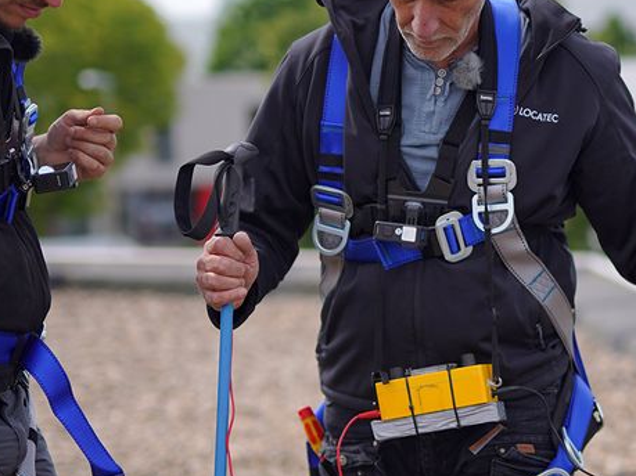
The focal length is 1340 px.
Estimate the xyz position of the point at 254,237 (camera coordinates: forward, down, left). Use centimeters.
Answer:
(296, 0, 14)

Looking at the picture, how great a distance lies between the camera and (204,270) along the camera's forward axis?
9.20 feet

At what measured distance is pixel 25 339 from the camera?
8.87 feet

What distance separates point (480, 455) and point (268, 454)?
459 centimetres

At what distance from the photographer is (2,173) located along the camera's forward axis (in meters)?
2.64

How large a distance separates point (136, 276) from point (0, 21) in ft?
37.2

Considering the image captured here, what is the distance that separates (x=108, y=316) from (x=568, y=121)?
9963 mm

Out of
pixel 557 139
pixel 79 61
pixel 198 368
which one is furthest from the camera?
pixel 79 61

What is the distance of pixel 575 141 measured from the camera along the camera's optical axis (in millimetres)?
2796

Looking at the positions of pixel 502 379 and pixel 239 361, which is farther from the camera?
pixel 239 361

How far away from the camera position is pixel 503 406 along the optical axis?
2817 mm

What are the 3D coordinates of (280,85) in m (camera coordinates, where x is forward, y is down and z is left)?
(2.99, -0.34, 0.08)

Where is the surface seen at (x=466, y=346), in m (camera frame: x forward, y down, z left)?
(2.81, 0.23, -0.31)

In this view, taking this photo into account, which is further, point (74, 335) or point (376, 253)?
point (74, 335)

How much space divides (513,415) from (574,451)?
18 cm

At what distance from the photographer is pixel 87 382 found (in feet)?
31.3

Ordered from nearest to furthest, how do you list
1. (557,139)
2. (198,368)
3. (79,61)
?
(557,139)
(198,368)
(79,61)

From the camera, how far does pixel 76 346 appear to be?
1089cm

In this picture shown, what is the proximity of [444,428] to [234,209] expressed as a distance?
2.07 ft

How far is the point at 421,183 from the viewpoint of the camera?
2855 mm

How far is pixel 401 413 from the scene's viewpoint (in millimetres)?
2778

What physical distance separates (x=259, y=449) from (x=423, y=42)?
503 centimetres

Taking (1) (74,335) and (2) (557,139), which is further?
(1) (74,335)
